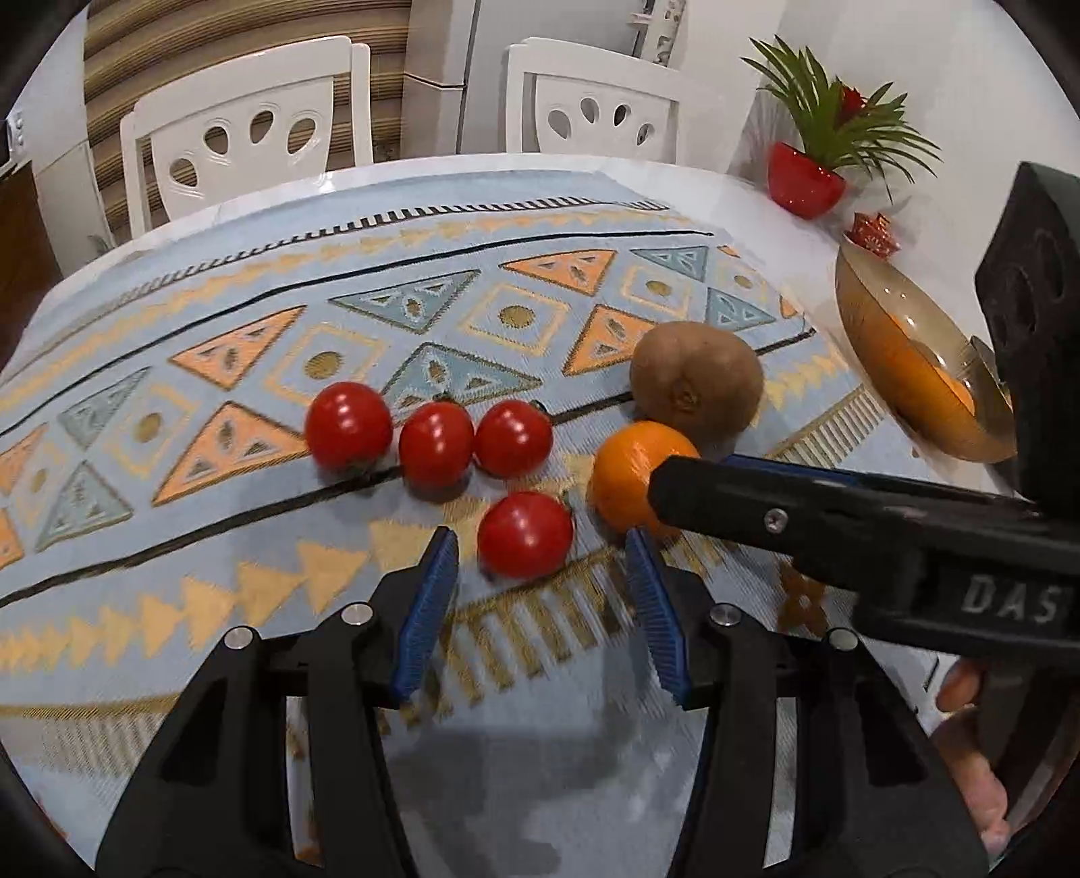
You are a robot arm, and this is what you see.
Along the image's vertical axis, the red pot at pixel (808, 190) is displaced from the patterned cloth at pixel (541, 705) in this direction: up.
With respect to the patterned cloth at pixel (541, 705), the red pot at pixel (808, 190) is positioned to the right in the frame.
Carrying the red pot at pixel (808, 190) to the tomato at pixel (515, 437) means a horizontal move to the left in the frame.
Pushing the tomato at pixel (515, 437) to the red pot at pixel (808, 190) moves it, in depth from the camera, farther
